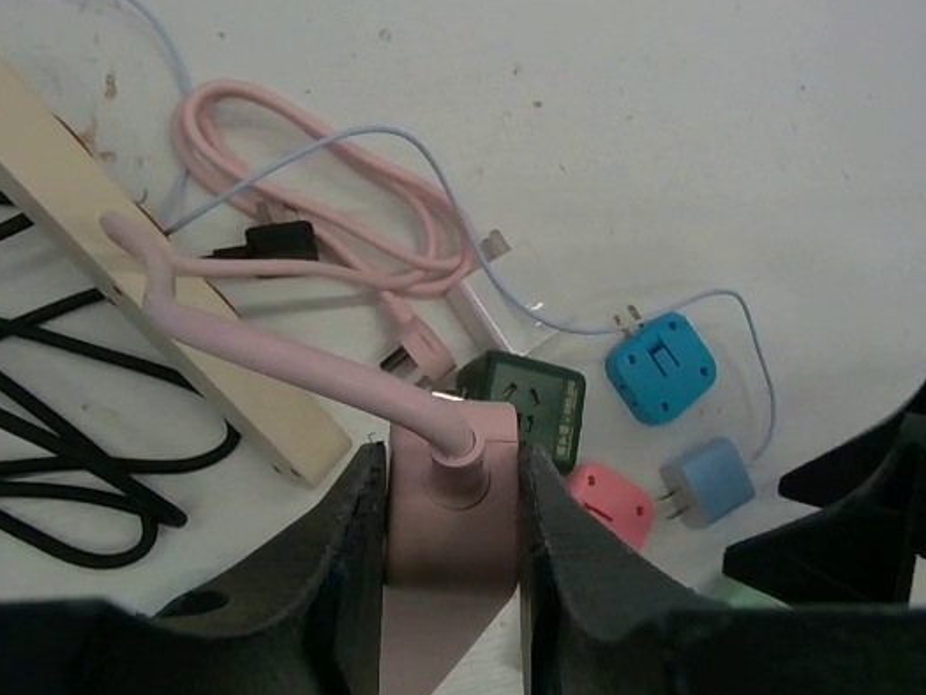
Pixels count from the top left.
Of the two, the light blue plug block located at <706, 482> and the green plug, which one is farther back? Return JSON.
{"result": "light blue plug block"}
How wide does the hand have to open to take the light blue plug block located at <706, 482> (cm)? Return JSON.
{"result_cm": 5.0}
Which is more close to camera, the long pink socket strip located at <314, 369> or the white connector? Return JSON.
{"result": "long pink socket strip"}
